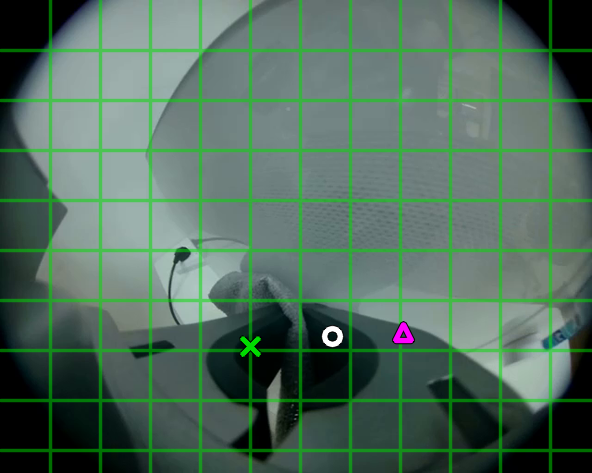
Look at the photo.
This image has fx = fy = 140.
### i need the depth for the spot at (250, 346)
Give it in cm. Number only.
5.0

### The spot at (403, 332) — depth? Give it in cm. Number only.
4.5

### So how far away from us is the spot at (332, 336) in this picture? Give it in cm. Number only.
5.8

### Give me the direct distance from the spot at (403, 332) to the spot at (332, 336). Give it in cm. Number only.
3.3

